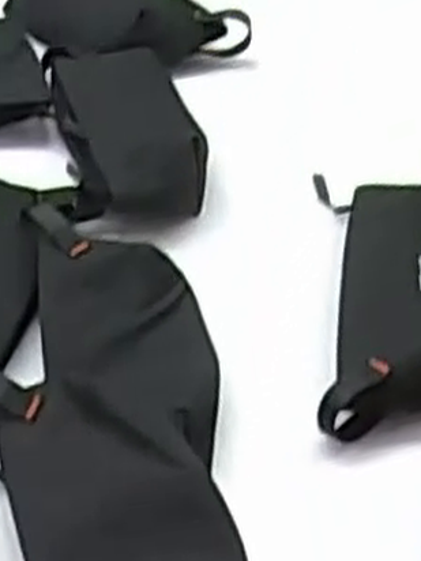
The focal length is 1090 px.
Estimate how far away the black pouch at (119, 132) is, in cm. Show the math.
Opposite edges: (134, 48), (134, 217)
True size ≈ 12.1 cm
Apparent size = 217 − 48 = 169 px
Depth = focal length × true size / apparent size = 1090 × 12.1 / 169 = 78.0 cm
